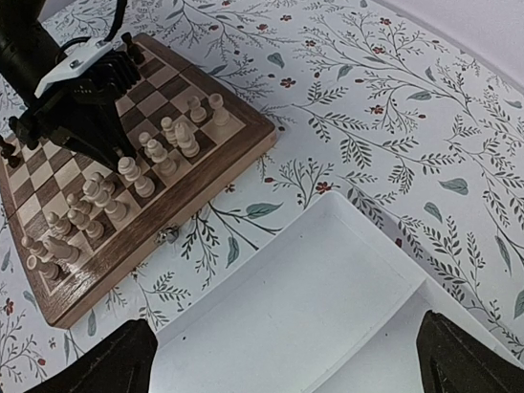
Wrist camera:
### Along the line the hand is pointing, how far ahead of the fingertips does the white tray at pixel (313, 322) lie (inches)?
4.0 inches forward.

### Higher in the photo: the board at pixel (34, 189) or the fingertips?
The board at pixel (34, 189) is higher in the photo.

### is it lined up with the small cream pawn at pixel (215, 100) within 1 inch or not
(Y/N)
N.

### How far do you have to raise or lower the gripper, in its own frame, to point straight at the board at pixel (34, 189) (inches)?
The up/down offset of the board at pixel (34, 189) from the tool axis, in the gripper's own frame, is 2.1 inches down.

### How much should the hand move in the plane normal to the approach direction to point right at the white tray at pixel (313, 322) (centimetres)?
The in-plane displacement from the gripper axis to the white tray at pixel (313, 322) amounts to 2.5 centimetres to the right and 11.8 centimetres down.

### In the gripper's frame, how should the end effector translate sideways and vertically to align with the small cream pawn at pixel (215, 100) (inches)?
You'd move 2.3 inches to the left and 0.9 inches up.

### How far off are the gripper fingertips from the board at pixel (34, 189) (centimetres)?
Roughly 34.0 centimetres.

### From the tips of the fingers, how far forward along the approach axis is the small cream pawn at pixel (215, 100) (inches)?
About 8.9 inches.

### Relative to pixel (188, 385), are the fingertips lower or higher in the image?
The fingertips are higher in the image.

